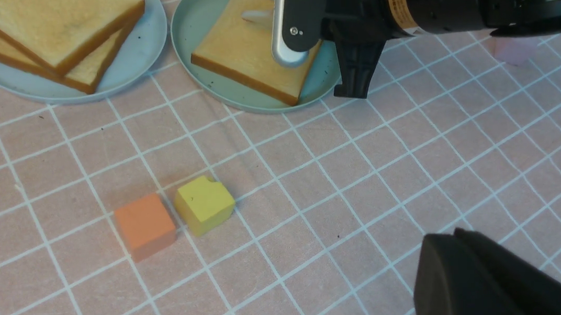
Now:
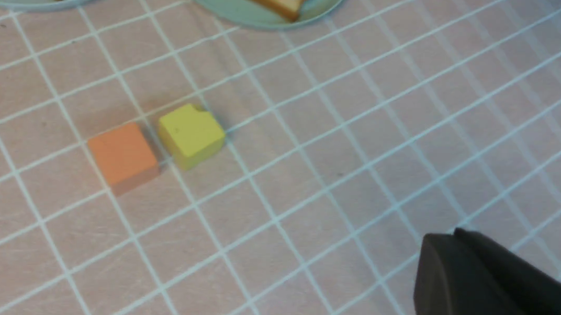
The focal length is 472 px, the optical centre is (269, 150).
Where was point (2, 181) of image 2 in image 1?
[34, 251]
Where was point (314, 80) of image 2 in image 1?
[311, 153]
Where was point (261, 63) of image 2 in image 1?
[263, 141]
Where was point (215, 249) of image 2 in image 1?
[225, 309]
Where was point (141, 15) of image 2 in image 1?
[160, 104]
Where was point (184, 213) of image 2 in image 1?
[197, 276]
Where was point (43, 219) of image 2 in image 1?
[69, 284]
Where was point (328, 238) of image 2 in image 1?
[330, 296]
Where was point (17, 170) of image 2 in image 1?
[48, 241]
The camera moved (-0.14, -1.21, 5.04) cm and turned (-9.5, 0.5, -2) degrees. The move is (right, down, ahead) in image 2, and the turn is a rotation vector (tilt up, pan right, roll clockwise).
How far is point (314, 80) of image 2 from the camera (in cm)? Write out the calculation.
Match in image 1: (311, 153)
Lens distortion: small
Without the rotation = (311, 153) rotated by (9.5, -0.5, 2) degrees = (309, 76)
Shift in x = 309 - 314 = -5 px, too small to triangulate
Depth ≈ 45.8 cm
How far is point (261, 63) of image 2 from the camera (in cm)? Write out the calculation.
Match in image 1: (263, 141)
Lens distortion: small
Without the rotation = (263, 141) rotated by (9.5, -0.5, 2) degrees = (260, 61)
Shift in y = 61 - 63 = -2 px, too small to triangulate
Depth ≈ 44.7 cm
